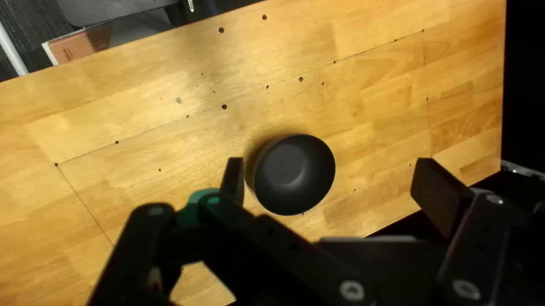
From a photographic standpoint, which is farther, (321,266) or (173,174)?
(173,174)

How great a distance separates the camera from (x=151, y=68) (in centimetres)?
53.8

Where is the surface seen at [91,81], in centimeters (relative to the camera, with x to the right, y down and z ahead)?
(-30.1, -12.0, 51.5)

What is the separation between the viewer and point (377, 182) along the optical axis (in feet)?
2.484

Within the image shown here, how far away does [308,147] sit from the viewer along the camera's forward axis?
655 mm

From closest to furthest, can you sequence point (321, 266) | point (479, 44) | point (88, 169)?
point (321, 266) < point (88, 169) < point (479, 44)

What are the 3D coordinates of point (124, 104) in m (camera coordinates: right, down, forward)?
(-0.258, -0.087, 0.542)

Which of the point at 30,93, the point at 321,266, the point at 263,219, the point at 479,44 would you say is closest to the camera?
the point at 321,266

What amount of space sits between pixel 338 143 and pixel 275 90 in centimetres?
18.9

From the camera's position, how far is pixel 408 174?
2.563 feet

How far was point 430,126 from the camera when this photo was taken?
0.757m

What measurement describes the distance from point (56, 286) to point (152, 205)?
66.4 cm

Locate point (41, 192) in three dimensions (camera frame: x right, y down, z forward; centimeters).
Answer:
(-40.2, 6.6, 54.1)

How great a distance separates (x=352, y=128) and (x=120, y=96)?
1.533 ft

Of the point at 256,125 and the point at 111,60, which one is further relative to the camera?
the point at 256,125

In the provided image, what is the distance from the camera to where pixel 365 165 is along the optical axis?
73.2 cm

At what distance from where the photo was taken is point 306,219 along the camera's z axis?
0.726m

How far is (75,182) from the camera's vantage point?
55.3 cm

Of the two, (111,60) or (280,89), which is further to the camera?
(280,89)

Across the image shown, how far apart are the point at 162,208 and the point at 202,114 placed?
19.71 inches

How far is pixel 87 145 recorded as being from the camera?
0.542m

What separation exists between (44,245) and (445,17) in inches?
36.43
